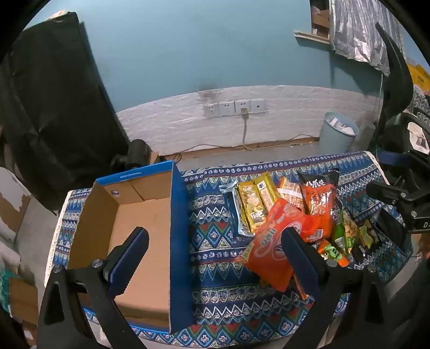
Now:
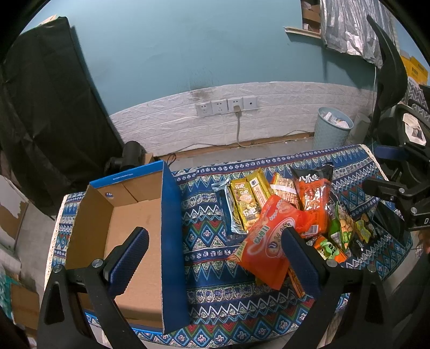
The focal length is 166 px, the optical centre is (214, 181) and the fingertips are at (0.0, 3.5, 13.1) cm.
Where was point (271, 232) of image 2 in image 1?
[277, 235]
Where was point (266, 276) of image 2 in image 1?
[272, 278]
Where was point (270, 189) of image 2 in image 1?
[277, 193]
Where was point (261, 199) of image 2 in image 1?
[268, 202]
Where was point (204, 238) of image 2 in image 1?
[211, 239]
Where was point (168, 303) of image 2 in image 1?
[175, 303]
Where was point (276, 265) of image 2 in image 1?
[282, 267]
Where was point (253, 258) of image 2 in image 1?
[260, 260]
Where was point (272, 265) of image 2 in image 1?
[279, 267]
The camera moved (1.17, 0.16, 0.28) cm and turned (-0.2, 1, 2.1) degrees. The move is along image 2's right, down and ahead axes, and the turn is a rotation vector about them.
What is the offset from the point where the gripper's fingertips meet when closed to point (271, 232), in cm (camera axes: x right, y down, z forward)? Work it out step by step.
Same point in image 1: (277, 235)
Lens distortion: small
Without the rotation = (277, 235) rotated by (0.2, -1, -2.1) degrees = (276, 232)
Shift in x = 276 − 271 = 5 px, too small to triangulate
Depth by eye ≈ 24.3 cm
Right of the camera ≈ 9.0 cm
Down from the camera ≈ 8.1 cm
Offset = (right, down, depth) − fingertips = (9.0, 8.1, 24.3) − (0.0, 3.5, 13.1) = (9.0, 4.6, 11.2) cm
If I closed now, would that point be between the fingertips? no
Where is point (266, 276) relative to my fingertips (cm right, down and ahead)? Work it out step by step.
Same point in image 1: (272, 278)
Lens distortion: too large to triangulate
Depth by eye ≈ 21.2 cm
Right of the camera ≈ 8.0 cm
Down from the camera ≈ 14.5 cm
Offset = (right, down, depth) − fingertips = (8.0, 14.5, 21.2) − (0.0, 3.5, 13.1) = (8.0, 11.0, 8.1) cm
If I closed now, would that point be between the fingertips? no
